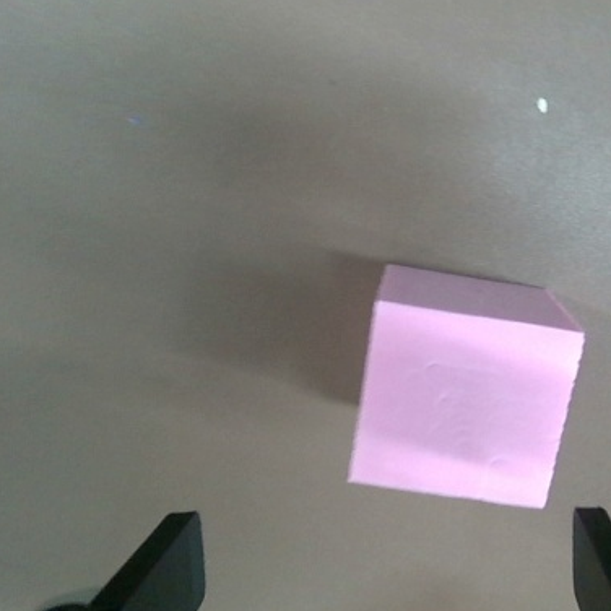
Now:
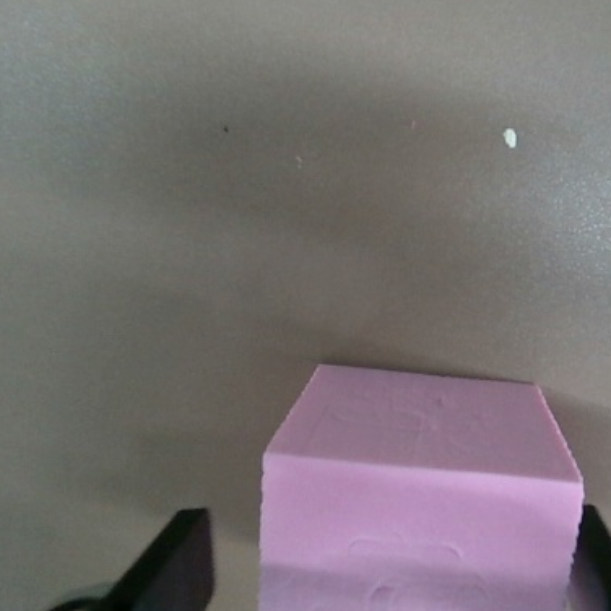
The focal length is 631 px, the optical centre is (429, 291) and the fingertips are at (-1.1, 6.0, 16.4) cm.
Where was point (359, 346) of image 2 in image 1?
[418, 253]
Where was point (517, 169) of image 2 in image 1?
[543, 128]
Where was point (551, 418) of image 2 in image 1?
[559, 305]
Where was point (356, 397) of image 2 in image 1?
[421, 283]
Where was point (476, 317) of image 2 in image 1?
[506, 236]
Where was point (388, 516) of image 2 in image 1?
[454, 348]
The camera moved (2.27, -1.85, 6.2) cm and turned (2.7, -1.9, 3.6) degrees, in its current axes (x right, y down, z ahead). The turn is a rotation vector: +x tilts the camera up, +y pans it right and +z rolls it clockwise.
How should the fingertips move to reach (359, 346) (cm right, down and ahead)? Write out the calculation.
Match in image 1: (418, 253)
Lens distortion: small
With the camera's turn undone = (418, 253) rotated by (-2.7, 1.9, -3.6) degrees = (437, 283)
Disparity in x = 437 - 359 = 78 px
Pixels from centre = 437 - 429 = 8 px
Depth = (focal length · move right - pixels from centre · move ahead) / disparity = (631 · 2.27 - 8 · 6.2) / 78 = (1432.37 - 49.6) / 78 = 1382.77 / 78 = 17.7 cm
Right of the camera = (x - centre x) · depth / focal length = (359 - 429) · 17.7 / 631 = -2.0 cm
Down from the camera = (y - centre y) · depth / focal length = (346 - 291) · 17.7 / 631 = 1.5 cm
From the fingertips = (right, down, depth) - fingertips = (-2.0, 1.5, 17.7) - (-1.1, 6.0, 16.4) = (-0.9, -4.5, 1.3) cm
Between the fingers? no
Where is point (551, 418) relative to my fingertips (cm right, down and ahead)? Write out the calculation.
Match in image 1: (559, 305)
Lens distortion: small
With the camera's turn undone = (559, 305) rotated by (-2.7, 1.9, -3.6) degrees = (583, 326)
Disparity in y = 326 - 418 = -92 px
Pixels from centre = 326 - 291 = 35 px
Depth = (focal length · move down - pixels from centre · move ahead) / disparity = (631 · (-1.85) - 35 · 6.2) / (-92) = (-1167.35 - 217) / (-92) = -1384.35 / (-92) = 15.0 cm
Right of the camera = (x - centre x) · depth / focal length = (551 - 429) · 15.0 / 631 = 2.9 cm
Down from the camera = (y - centre y) · depth / focal length = (418 - 291) · 15.0 / 631 = 3.0 cm
From the fingertips = (right, down, depth) - fingertips = (2.9, 3.0, 15.0) - (-1.1, 6.0, 16.4) = (4.0, -3.0, -1.4) cm
Between the fingers? no
